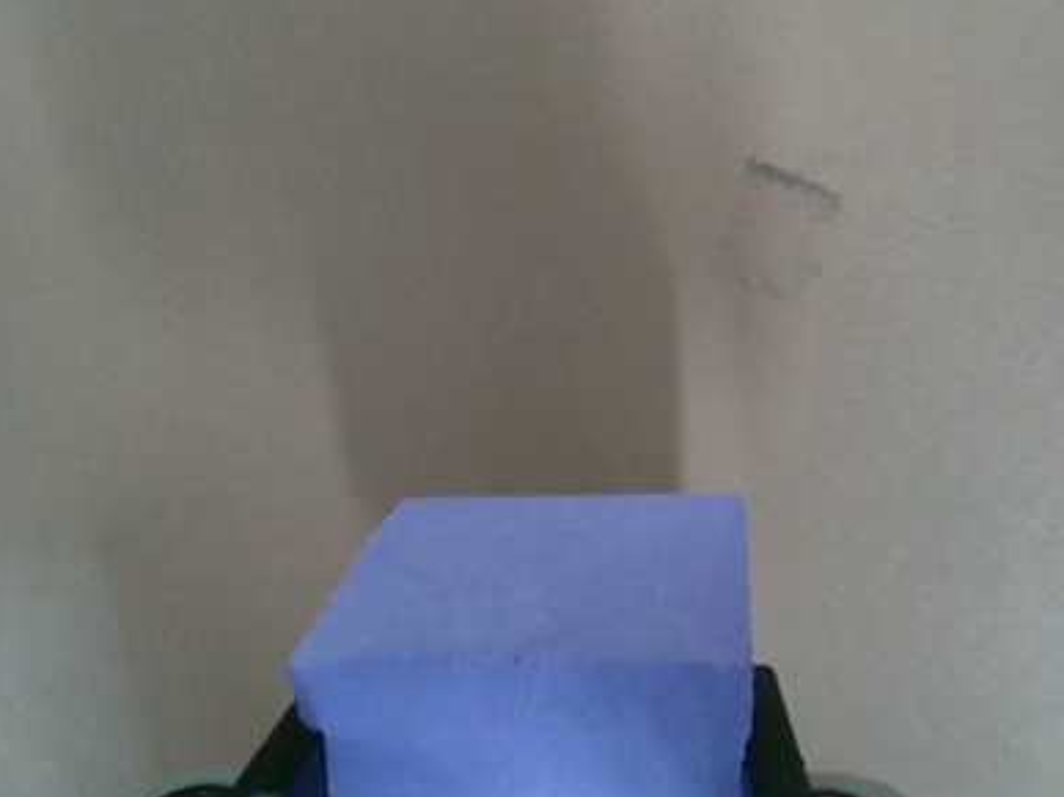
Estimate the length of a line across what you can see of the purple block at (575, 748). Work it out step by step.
Actual span ≈ 5.2 cm
Edges: (331, 748), (743, 748)
Span in the image = 743 - 331 = 412 px
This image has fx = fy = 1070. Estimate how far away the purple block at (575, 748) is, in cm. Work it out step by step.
Distance = focal length · actual span / span in the image = 1070 · 5.2 / 412 = 13.5 cm
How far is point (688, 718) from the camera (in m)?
0.13
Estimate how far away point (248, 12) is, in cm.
22.0
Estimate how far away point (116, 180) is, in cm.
23.3
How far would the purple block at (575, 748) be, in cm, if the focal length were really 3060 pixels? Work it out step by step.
Distance = focal length · actual span / span in the image = 3060 · 5.2 / 412 = 38.6 cm
